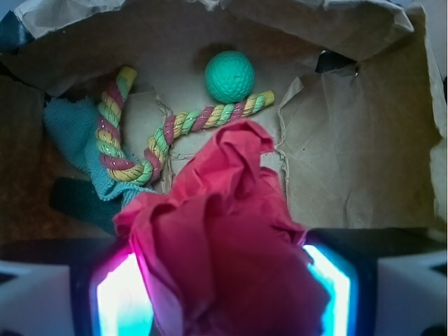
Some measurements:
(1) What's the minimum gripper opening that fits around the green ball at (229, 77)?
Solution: Close to 4.2 cm.
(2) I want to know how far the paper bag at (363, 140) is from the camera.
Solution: I'd estimate 19.4 cm.
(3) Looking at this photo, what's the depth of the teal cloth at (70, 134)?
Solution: About 19.3 cm from the camera.
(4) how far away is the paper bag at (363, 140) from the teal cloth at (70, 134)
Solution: They're about 25.3 cm apart.
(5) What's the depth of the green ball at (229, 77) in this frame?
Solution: Roughly 18.7 cm.
